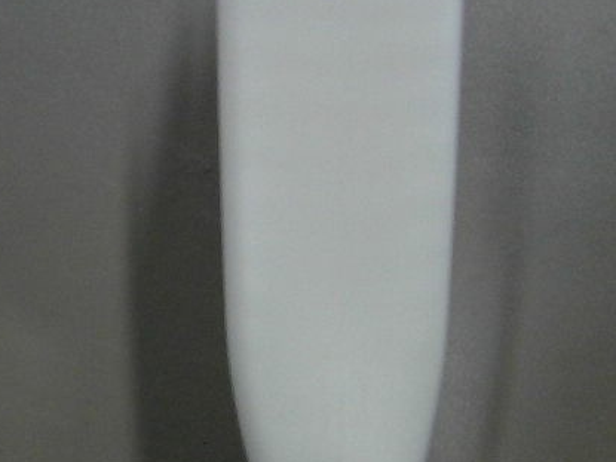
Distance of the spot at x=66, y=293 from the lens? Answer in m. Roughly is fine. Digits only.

0.23

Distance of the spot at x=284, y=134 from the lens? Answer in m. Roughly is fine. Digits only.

0.11

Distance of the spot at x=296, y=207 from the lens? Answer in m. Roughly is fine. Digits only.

0.12

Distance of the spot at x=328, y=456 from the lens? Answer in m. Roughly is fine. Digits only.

0.12

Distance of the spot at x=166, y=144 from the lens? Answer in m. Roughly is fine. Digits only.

0.23

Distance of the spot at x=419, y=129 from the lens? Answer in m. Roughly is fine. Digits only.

0.12

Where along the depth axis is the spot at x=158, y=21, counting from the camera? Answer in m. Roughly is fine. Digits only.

0.22

